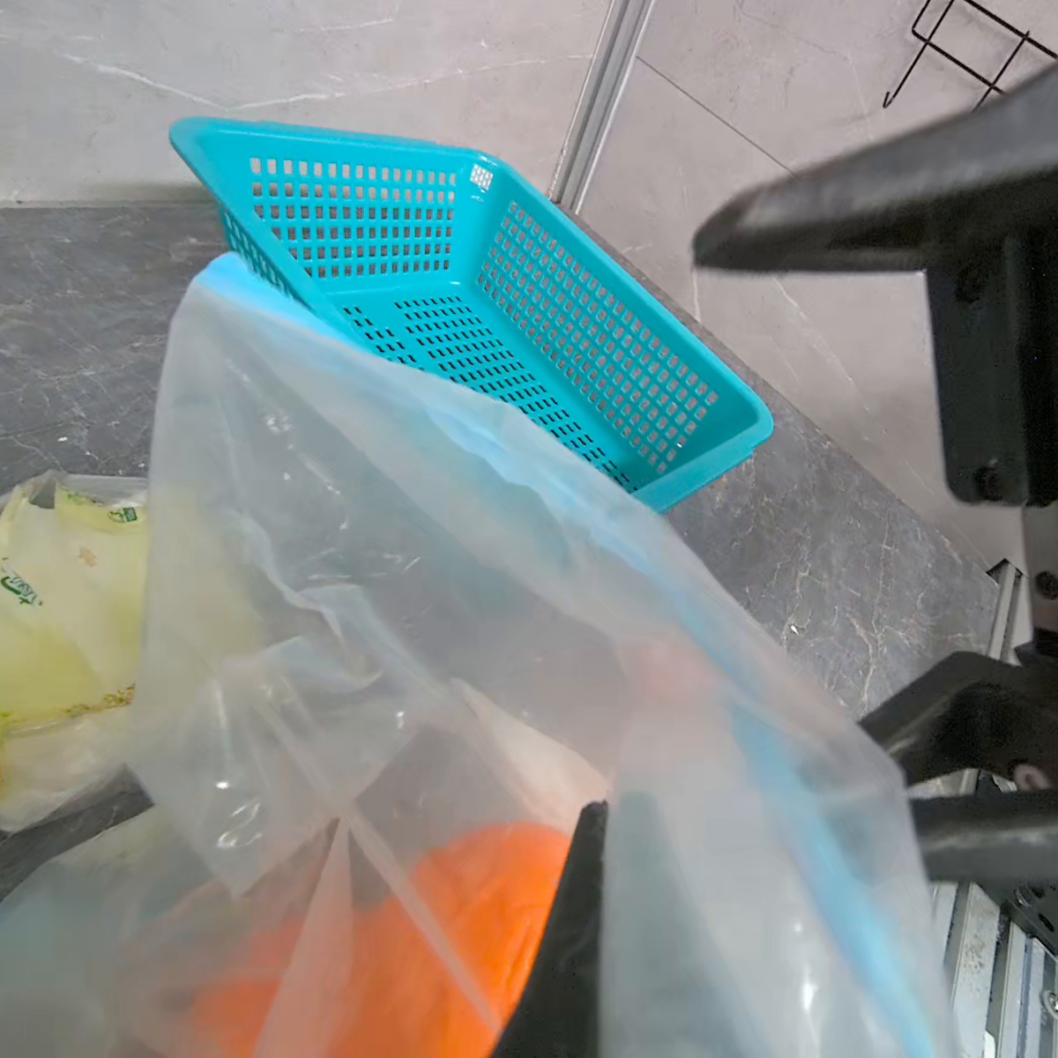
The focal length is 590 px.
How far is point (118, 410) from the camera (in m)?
0.333
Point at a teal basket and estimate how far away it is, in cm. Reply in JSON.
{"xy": [505, 301], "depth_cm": 55.4}
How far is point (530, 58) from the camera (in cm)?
67.8
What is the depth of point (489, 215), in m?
0.541
